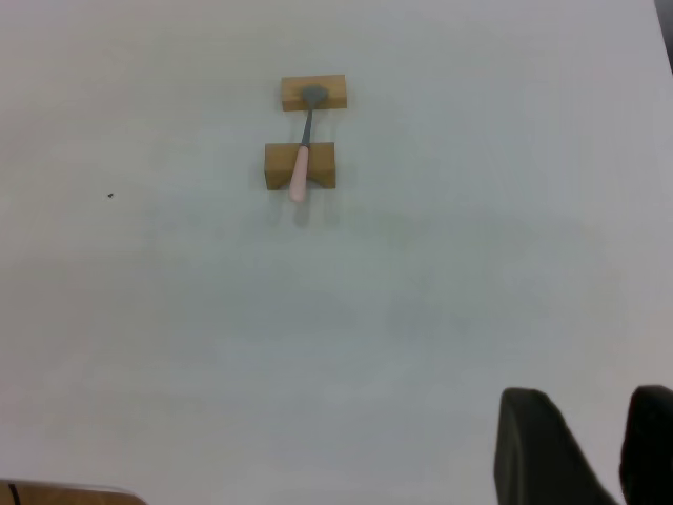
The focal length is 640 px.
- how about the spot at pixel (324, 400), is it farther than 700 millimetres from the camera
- no
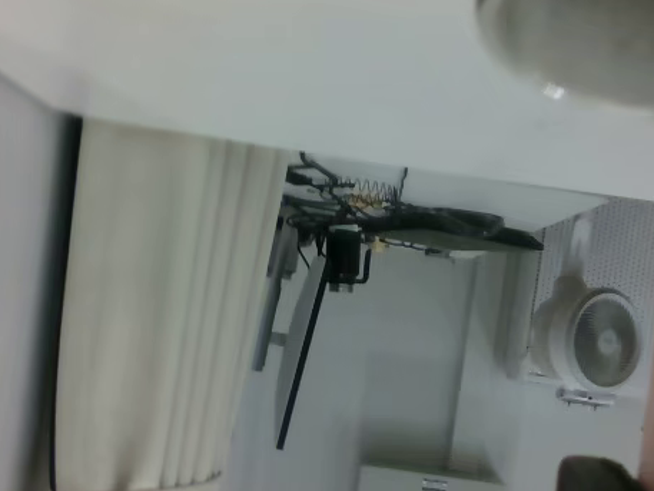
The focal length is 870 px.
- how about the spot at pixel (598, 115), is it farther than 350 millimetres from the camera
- yes
